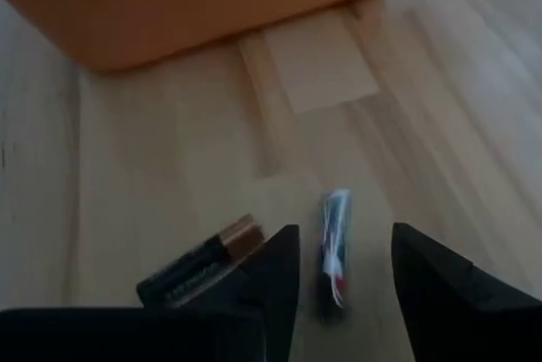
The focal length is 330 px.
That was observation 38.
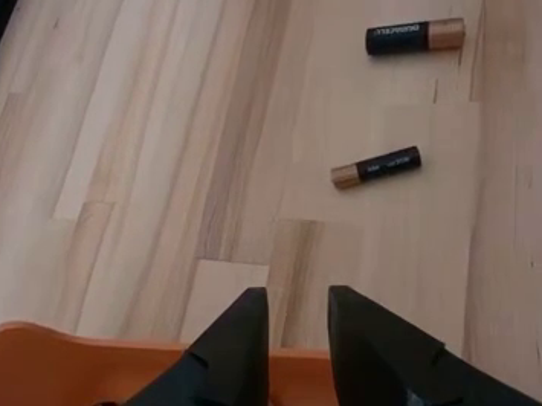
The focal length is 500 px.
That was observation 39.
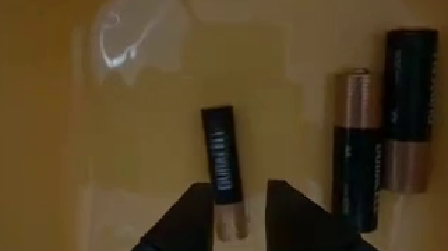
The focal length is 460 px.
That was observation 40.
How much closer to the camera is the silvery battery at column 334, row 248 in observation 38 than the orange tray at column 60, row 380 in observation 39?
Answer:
11.8cm
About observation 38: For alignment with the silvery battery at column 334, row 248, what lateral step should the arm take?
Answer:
left 0.1cm
